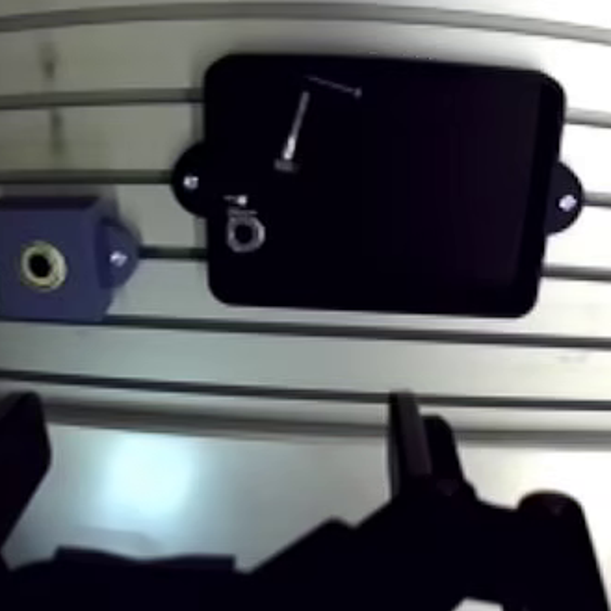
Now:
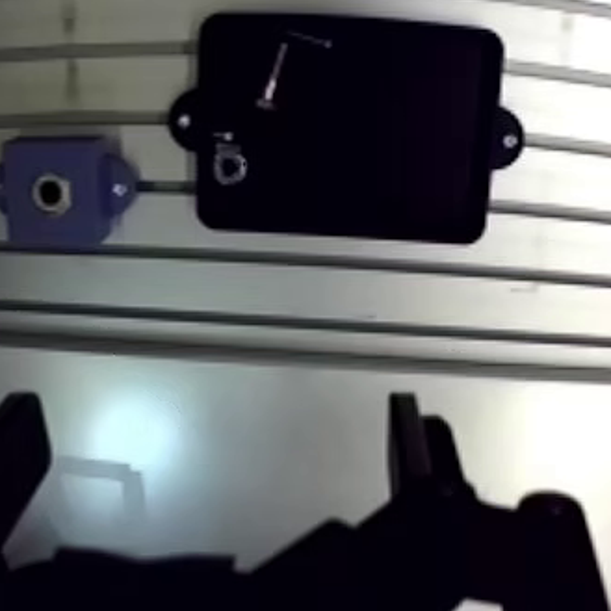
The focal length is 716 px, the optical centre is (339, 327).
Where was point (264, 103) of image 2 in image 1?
[284, 164]
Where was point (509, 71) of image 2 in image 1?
[570, 121]
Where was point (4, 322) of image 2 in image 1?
[2, 390]
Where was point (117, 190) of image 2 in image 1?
[117, 259]
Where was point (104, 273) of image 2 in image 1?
[107, 344]
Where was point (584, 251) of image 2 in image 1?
out of view
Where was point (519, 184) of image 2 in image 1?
[574, 246]
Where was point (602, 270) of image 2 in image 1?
out of view
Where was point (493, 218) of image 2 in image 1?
[545, 285]
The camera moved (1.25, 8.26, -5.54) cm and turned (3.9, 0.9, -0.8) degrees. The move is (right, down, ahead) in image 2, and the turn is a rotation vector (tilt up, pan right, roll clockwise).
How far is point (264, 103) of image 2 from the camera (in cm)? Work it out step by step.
Same point in image 1: (284, 164)
Lens distortion: too large to triangulate
Depth by eye ≈ 44.8 cm
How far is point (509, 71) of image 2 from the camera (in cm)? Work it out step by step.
Same point in image 1: (570, 121)
Lens distortion: too large to triangulate
Depth by eye ≈ 45.9 cm
